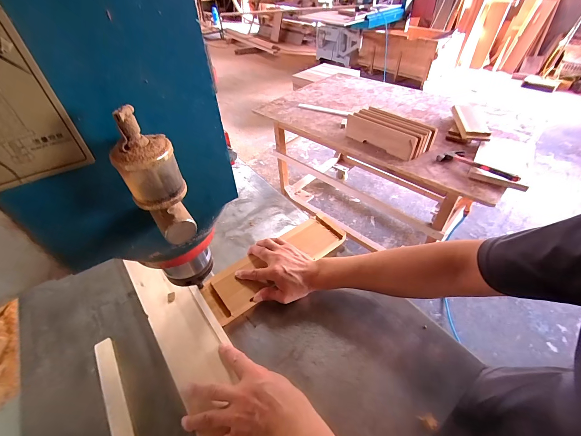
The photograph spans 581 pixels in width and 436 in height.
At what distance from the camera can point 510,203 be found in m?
2.00

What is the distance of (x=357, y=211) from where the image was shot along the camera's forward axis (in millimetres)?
2025

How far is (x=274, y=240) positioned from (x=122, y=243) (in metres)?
0.31

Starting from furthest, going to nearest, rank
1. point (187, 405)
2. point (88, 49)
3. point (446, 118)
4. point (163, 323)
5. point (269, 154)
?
point (269, 154) → point (446, 118) → point (163, 323) → point (187, 405) → point (88, 49)

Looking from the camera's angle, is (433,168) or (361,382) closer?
(361,382)

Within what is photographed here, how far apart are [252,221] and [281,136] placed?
102.7 centimetres

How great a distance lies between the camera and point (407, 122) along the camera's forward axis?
108.2 cm

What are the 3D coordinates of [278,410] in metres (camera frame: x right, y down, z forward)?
(-0.015, 0.237, 0.329)

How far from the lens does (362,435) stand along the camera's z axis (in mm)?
371

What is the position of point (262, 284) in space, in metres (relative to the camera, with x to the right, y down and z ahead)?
(-0.054, 0.127, 0.508)

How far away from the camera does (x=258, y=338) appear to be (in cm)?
46.5

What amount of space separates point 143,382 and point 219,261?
0.846 feet

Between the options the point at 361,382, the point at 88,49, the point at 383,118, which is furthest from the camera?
the point at 383,118

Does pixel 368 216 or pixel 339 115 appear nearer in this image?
pixel 339 115

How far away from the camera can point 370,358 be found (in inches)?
17.12

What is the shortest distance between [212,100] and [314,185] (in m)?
2.01

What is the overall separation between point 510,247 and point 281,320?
0.36 metres

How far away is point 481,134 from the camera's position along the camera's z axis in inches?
42.31

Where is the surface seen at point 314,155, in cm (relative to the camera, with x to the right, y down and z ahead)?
(24.9, -64.5, 275.2)

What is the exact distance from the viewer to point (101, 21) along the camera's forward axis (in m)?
0.17

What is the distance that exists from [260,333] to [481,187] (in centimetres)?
89.1

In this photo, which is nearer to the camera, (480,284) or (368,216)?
(480,284)

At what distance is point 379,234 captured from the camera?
6.072 ft
